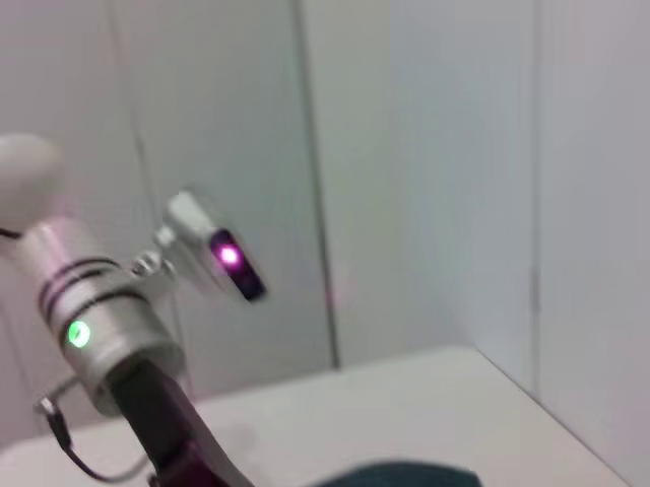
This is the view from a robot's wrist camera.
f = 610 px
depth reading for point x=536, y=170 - 588mm
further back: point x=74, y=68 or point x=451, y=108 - point x=74, y=68
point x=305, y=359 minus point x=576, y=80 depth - 954mm
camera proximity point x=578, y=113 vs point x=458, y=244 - point x=578, y=113
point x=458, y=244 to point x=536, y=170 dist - 194mm
